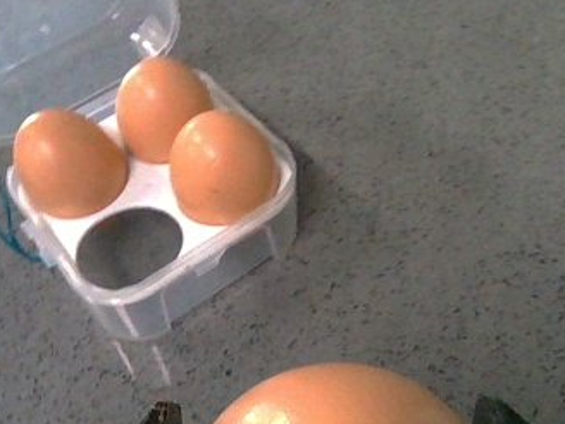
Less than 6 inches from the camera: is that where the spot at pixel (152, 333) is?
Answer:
No
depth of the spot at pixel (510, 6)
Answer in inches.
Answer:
It's roughly 15.0 inches from the lens.
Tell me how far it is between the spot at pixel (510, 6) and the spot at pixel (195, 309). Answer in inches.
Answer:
About 9.5 inches apart.
